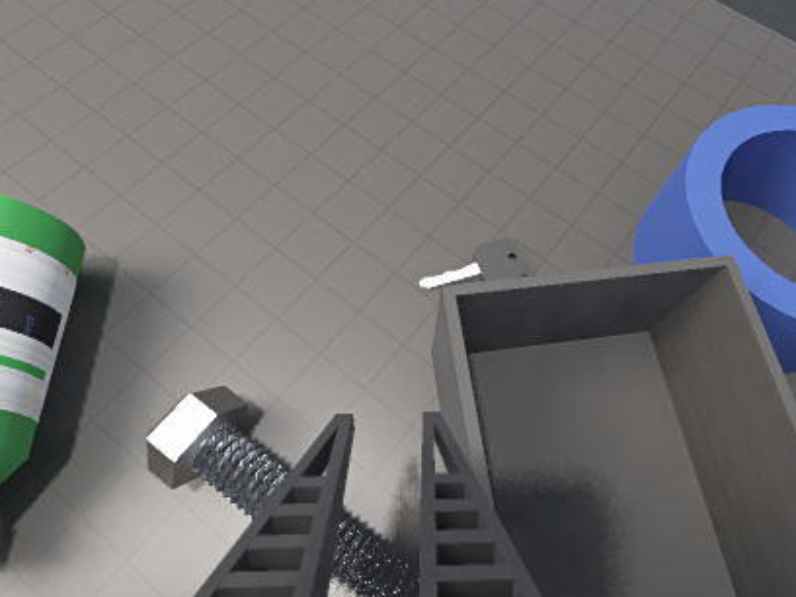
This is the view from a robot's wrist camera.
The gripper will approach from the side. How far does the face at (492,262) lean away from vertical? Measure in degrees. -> approx. 90 degrees
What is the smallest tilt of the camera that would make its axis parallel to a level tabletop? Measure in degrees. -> approx. 65 degrees
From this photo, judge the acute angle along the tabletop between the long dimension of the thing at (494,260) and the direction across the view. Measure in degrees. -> approx. 17 degrees
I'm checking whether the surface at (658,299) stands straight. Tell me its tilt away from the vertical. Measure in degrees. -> approx. 0 degrees
